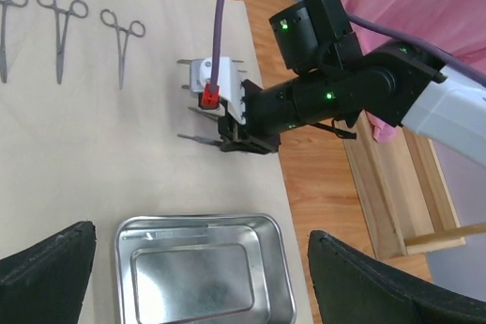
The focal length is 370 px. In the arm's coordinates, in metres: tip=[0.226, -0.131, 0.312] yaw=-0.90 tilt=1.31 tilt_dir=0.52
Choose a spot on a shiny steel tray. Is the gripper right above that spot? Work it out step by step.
Shiny steel tray: at (203, 281)
Where the gripper would land: (66, 299)
Gap right in the picture ≈ 0.167 m
Gap up in the picture ≈ 0.036 m
Picture right, in the arm's axes = (cos(yaw), sin(yaw)) = (cos(-0.90), sin(-0.90)) = (0.622, -0.783)
Picture up, in the arm's axes = (-sin(yaw), cos(yaw)) = (0.783, 0.622)
Move = gap right × picture right + gap up × picture up = 0.167 × (0.622, -0.783) + 0.036 × (0.783, 0.622) = (0.132, -0.108) m
Target = tip + move = (0.226, -0.131) + (0.132, -0.108) = (0.358, -0.239) m
Distance to move = √(0.132² + (-0.108)²) = 0.171 m
Lined up (within 0.02 m)? 0.171 ≥ 0.02, so no
